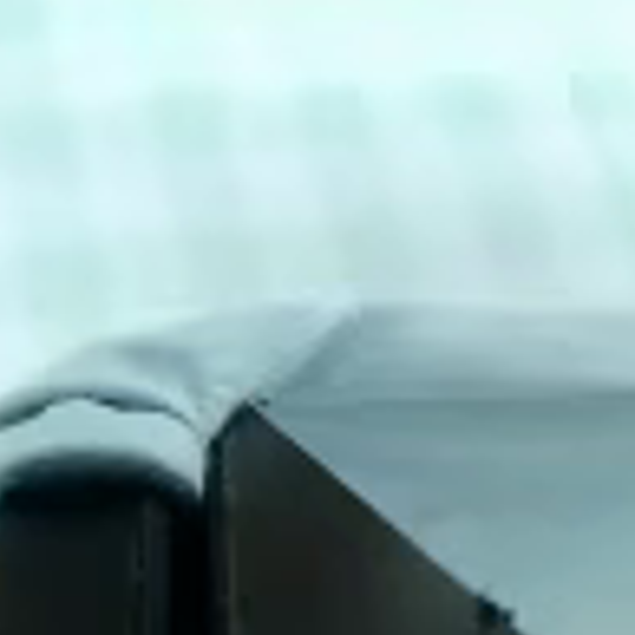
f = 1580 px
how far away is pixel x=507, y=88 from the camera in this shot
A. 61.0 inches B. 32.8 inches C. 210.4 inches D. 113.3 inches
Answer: B. 32.8 inches
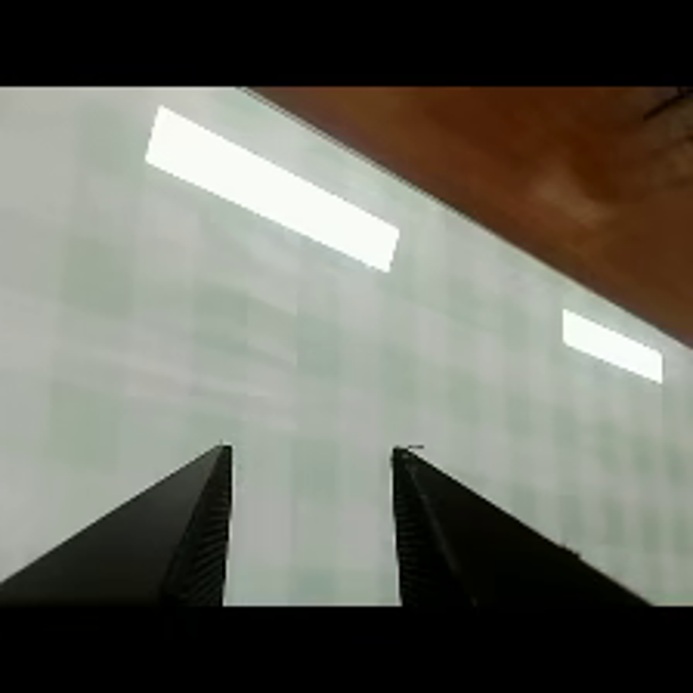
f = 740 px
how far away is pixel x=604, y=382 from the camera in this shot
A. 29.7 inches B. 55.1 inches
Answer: A. 29.7 inches
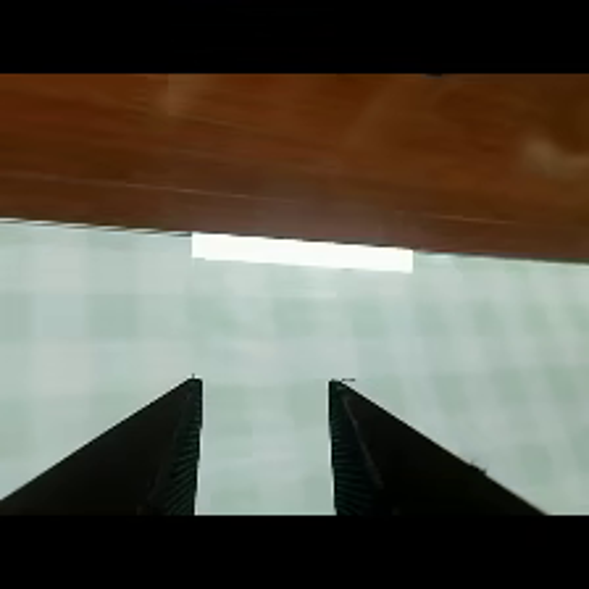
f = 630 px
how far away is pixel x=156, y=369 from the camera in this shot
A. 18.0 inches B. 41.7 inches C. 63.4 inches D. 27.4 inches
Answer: A. 18.0 inches
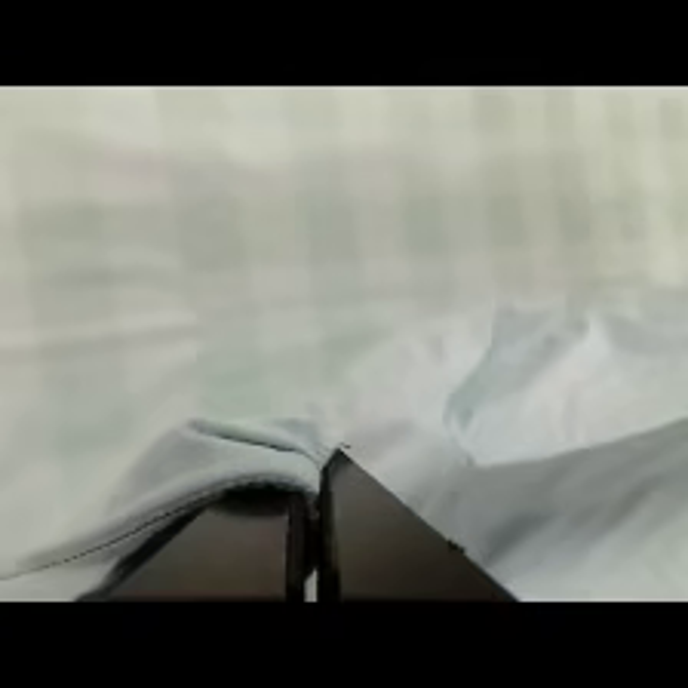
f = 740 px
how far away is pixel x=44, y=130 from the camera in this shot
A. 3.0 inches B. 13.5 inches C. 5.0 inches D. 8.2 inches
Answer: B. 13.5 inches
